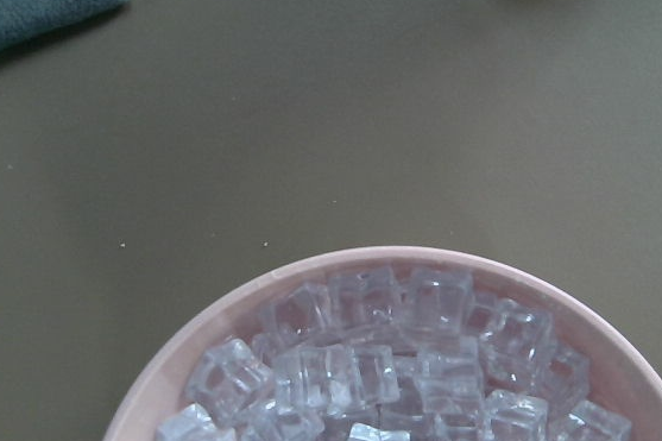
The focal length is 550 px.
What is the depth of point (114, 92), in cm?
27.1
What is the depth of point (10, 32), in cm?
26.3
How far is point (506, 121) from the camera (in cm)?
26.6
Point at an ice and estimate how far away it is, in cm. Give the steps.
Location: (228, 380)
Endpoints: (204, 406), (254, 355)
Apparent size = sqrt((254 - 204)^2 + (406 - 355)^2) = 71 px
Real size ≈ 2.6 cm
Depth = focal length * real size / apparent size = 550 * 2.6 / 71 = 20.1 cm
